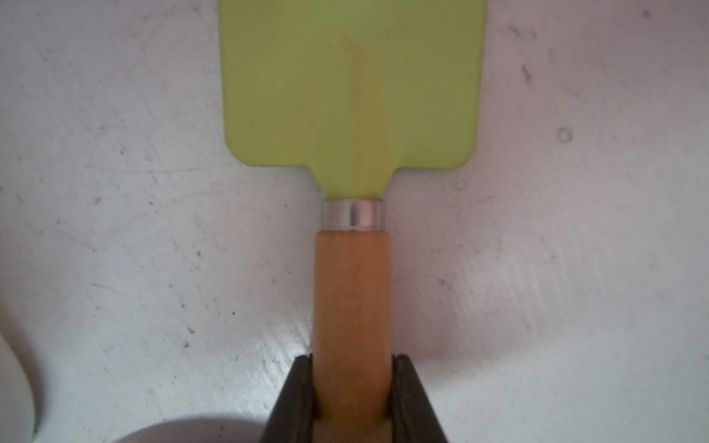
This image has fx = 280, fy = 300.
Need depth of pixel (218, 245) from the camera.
Roughly 10.3 centimetres.

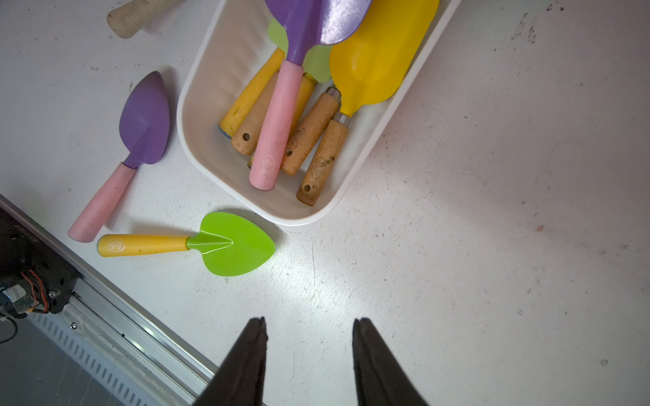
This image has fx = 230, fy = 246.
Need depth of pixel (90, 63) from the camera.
Roughly 29.4 centimetres.

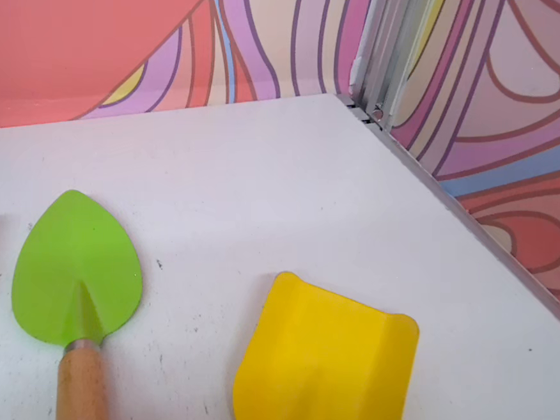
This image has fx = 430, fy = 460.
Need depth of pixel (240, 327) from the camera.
Roughly 23.1 centimetres.

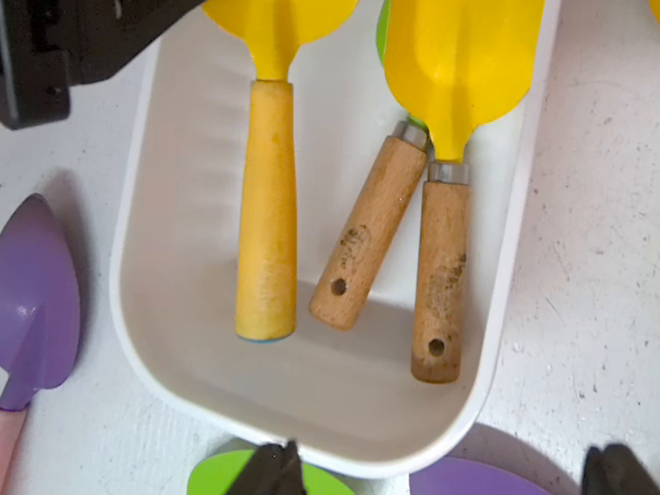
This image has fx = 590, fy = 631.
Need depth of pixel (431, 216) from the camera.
Roughly 25.8 centimetres.

